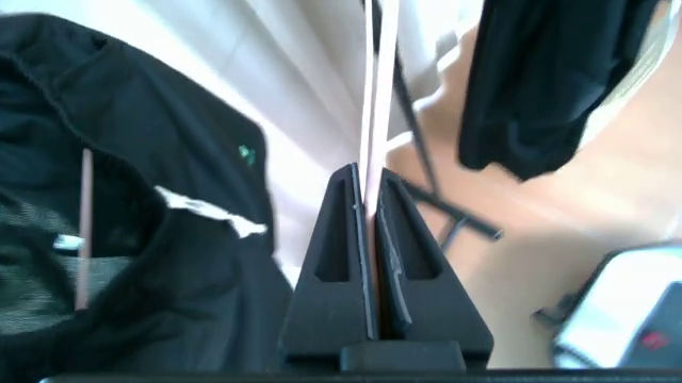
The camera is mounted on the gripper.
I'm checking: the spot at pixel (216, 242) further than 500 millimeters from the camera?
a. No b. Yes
a
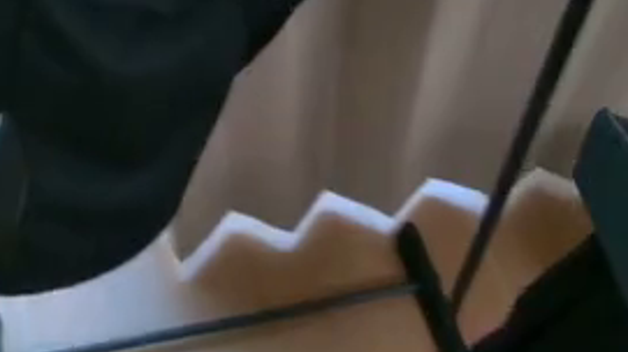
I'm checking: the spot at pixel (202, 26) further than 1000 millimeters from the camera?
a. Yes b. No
b
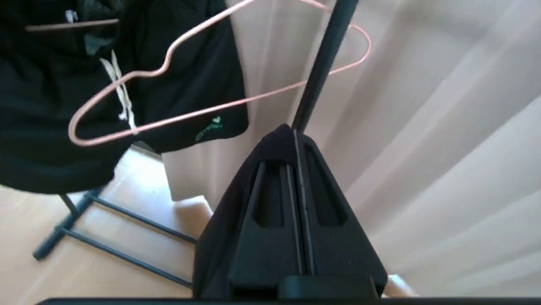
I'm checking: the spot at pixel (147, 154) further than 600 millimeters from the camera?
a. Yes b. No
a
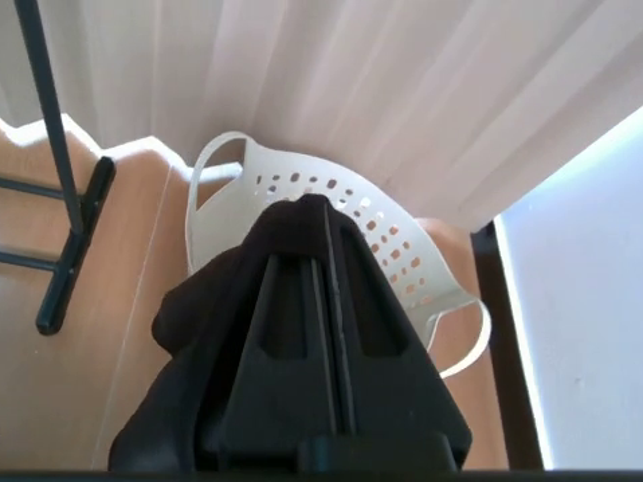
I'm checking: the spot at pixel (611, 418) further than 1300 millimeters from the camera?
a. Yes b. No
b
